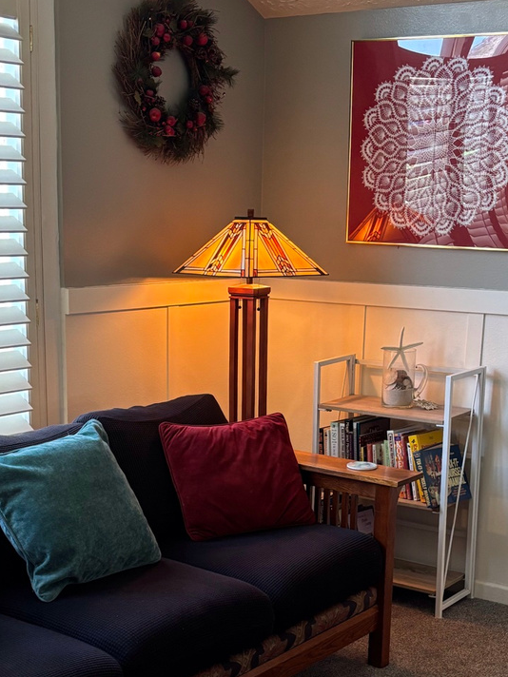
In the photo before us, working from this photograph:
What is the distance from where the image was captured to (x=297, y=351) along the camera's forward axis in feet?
15.8

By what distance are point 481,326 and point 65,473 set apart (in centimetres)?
190

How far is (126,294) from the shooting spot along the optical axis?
13.5ft

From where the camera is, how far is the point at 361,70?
4504 millimetres

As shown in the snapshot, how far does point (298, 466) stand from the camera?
12.0 ft

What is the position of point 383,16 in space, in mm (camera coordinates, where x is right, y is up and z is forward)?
(498, 1220, 4446)

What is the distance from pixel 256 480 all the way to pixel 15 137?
52.4 inches

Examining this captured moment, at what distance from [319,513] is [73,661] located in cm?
145

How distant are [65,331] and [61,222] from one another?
37 centimetres

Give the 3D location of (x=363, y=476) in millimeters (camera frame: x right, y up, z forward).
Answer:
(354, -445, 3571)

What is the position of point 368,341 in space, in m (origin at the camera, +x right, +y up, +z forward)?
(0.47, -0.02, 4.62)

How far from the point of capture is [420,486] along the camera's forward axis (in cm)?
417

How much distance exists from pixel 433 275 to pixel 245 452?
4.15 feet

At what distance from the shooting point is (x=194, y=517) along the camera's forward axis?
3452mm

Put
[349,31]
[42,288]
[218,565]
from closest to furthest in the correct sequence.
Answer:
[218,565], [42,288], [349,31]

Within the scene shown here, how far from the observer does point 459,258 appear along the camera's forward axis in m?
4.33

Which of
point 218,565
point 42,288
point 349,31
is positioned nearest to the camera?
point 218,565

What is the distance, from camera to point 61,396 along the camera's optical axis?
12.9ft

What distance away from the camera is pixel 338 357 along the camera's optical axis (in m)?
4.50

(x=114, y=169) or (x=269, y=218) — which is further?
(x=269, y=218)

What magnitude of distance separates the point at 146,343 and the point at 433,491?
1210mm

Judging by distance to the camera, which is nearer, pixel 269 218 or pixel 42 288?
pixel 42 288
